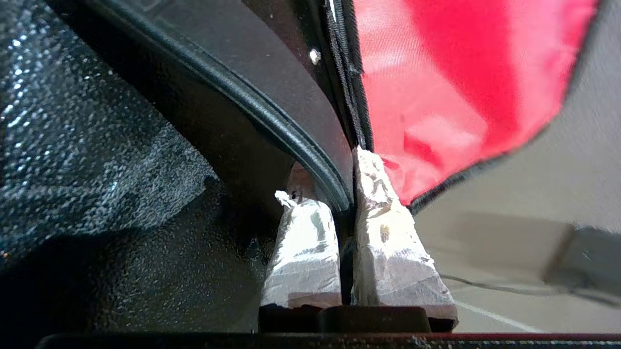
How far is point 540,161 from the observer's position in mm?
330

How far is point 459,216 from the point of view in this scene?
0.465 meters

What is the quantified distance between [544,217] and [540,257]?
0.327 feet

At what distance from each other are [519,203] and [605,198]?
0.267 ft

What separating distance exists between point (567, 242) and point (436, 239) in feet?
0.586

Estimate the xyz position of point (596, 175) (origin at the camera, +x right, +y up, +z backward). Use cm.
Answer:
(28.6, 0.0, -31.2)

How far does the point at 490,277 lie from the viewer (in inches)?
21.65

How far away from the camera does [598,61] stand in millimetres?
240

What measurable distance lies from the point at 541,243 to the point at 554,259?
0.132 ft

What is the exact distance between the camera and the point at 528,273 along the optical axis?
0.492 m

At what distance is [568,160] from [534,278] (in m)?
0.271

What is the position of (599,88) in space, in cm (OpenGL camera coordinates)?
(23.5, 7.1, -25.3)

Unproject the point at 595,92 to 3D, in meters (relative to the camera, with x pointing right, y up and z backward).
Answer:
(0.234, 0.068, -0.256)

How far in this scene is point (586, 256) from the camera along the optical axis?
40.3cm

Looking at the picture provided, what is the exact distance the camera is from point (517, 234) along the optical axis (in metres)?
0.435

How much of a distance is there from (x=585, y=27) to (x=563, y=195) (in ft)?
0.652

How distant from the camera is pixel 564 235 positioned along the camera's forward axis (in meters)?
0.396

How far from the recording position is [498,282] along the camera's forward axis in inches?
21.73
